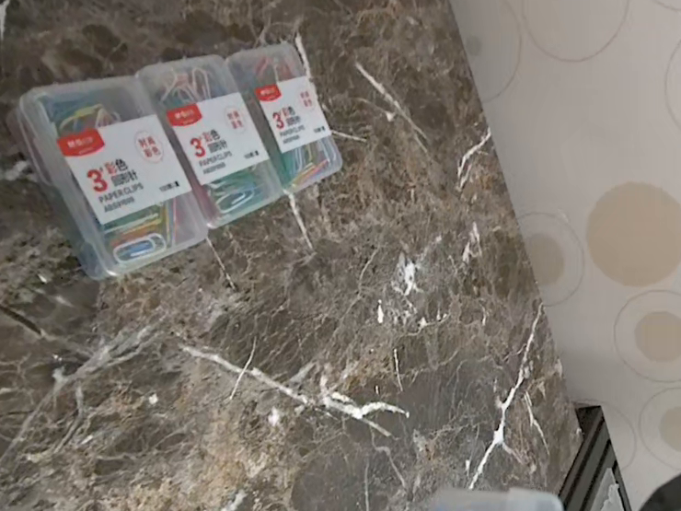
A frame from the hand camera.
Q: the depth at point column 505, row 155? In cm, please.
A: roughly 66.6 cm
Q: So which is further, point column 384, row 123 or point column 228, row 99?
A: point column 384, row 123
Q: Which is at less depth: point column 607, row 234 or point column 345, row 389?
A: point column 345, row 389
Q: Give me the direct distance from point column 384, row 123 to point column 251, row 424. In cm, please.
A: roughly 24.1 cm
